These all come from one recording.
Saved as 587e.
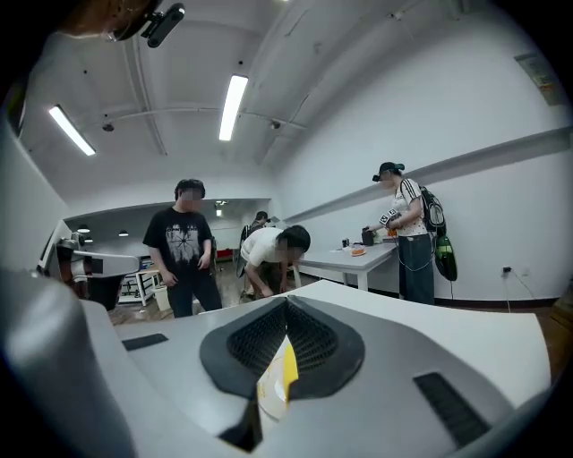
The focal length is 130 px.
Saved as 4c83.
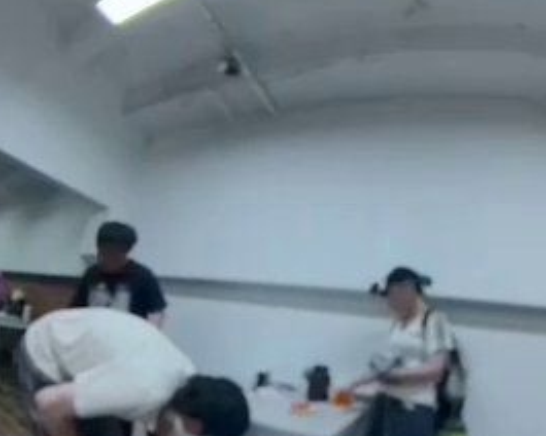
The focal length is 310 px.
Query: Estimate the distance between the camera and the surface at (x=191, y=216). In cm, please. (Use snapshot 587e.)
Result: Estimated at 102 centimeters.
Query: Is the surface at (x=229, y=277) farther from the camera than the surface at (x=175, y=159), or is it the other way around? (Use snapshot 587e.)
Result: I think the surface at (x=229, y=277).
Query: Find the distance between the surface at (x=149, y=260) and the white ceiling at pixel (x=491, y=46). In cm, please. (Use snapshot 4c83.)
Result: 322 centimeters or so.
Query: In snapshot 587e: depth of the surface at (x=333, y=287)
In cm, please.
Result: About 57 centimeters from the camera.
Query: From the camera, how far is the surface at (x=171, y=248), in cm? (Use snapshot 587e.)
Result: 88 centimeters, roughly.
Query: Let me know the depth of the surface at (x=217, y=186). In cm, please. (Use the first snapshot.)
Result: Estimated at 295 centimeters.
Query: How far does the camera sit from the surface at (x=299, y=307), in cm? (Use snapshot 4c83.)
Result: Roughly 219 centimeters from the viewpoint.
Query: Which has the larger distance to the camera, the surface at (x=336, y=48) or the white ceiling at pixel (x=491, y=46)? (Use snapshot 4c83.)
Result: The surface at (x=336, y=48) is more distant.
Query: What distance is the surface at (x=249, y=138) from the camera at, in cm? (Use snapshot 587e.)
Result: It's 265 centimeters away.
